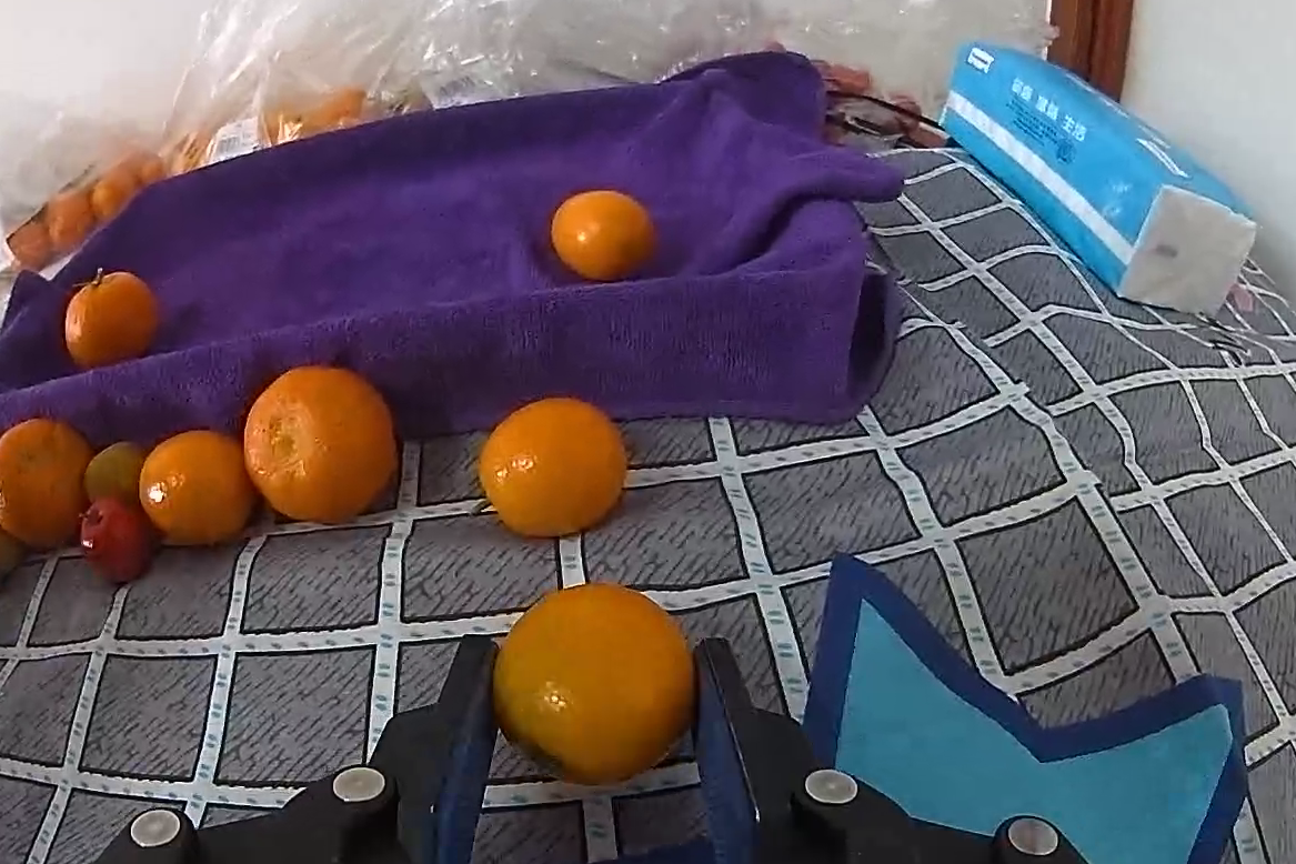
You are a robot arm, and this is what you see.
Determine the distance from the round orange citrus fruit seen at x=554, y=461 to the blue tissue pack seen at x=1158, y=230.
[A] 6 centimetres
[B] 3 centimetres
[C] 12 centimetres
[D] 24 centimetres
[D]
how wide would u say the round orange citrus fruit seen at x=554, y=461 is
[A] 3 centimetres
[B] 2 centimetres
[A]
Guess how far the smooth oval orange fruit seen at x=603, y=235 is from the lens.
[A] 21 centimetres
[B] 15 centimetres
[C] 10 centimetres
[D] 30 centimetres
[A]
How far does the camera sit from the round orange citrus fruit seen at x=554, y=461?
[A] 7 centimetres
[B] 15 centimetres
[B]
